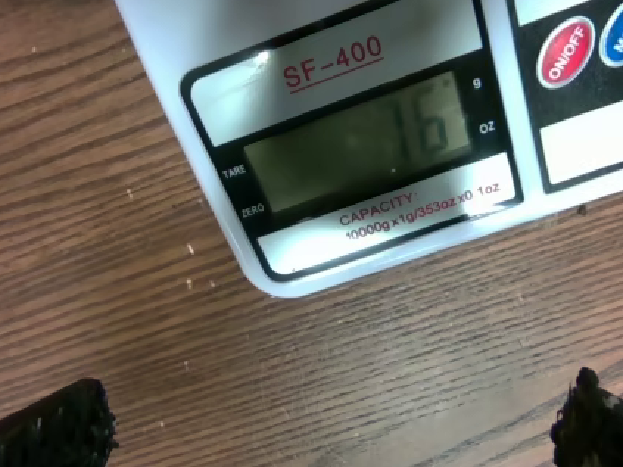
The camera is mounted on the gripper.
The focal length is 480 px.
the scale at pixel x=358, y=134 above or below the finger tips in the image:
above
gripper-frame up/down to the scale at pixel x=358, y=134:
up by 0.045 m
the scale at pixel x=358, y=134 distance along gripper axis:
0.040 m
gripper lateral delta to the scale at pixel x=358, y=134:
right by 0.004 m
